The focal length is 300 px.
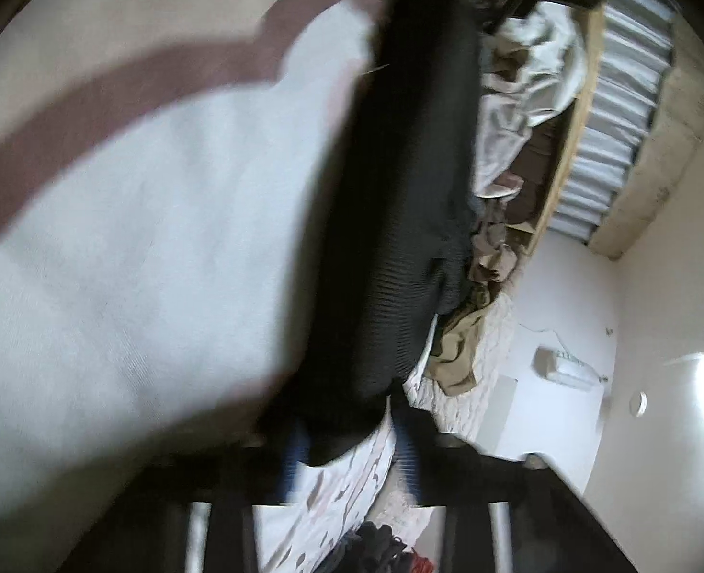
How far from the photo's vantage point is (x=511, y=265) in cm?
104.0

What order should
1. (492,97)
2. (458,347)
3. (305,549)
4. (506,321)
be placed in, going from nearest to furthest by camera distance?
(305,549) < (492,97) < (458,347) < (506,321)

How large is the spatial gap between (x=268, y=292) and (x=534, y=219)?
123.3 centimetres

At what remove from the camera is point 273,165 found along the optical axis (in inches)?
2.62

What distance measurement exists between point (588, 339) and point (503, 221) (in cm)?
94.8

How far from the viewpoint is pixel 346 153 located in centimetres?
9.4

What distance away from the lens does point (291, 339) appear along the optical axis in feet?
0.31

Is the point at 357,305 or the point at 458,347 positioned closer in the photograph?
the point at 357,305

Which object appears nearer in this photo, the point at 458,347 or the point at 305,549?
the point at 305,549

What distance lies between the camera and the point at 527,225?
105.4 cm

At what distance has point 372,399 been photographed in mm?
99

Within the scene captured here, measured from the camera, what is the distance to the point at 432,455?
72 mm

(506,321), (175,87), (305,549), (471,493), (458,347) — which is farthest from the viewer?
(506,321)

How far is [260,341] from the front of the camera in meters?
0.08

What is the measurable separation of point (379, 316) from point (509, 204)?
1145 millimetres

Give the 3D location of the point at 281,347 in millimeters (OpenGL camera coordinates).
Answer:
(-22, -19, -90)

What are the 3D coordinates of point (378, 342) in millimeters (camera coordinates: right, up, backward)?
(9, -18, -96)

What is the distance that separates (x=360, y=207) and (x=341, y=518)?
1.235ft

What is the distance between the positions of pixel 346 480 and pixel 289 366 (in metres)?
0.21

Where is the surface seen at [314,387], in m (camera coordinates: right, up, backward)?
(-0.013, -0.035, -0.097)

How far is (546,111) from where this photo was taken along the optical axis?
0.37 meters

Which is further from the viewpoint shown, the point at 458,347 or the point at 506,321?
the point at 506,321

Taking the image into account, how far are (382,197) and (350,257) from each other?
0.02 m
